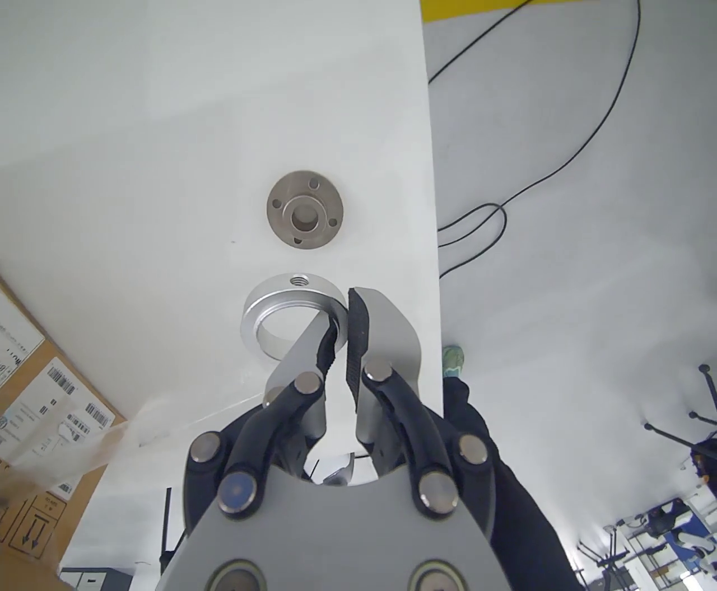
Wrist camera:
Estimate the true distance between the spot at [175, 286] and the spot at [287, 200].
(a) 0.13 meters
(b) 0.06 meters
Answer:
(a) 0.13 meters
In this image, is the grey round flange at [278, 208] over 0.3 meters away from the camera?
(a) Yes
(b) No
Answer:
(b) No
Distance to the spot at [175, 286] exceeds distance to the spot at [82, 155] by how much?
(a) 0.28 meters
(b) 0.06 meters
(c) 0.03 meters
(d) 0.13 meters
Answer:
(b) 0.06 meters
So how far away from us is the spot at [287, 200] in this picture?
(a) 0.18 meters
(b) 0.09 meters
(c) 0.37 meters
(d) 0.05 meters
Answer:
(a) 0.18 meters
